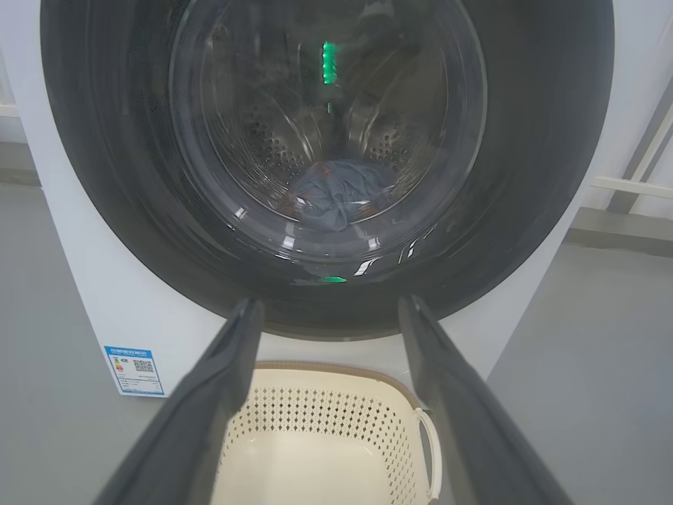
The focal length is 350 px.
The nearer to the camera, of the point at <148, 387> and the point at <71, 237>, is the point at <71, 237>.
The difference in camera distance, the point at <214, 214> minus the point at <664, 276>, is -775 mm.
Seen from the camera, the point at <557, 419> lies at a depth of 615 mm.
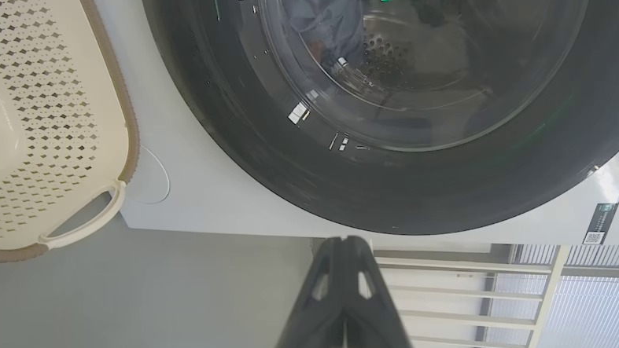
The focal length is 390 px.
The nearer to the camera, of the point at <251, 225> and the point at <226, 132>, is the point at <226, 132>.
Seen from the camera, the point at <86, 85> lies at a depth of 457 mm.
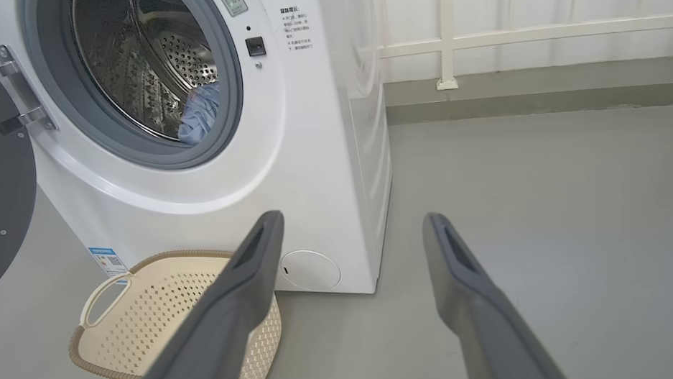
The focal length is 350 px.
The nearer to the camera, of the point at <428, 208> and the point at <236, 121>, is the point at <236, 121>.
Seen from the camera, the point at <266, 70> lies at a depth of 442 mm.
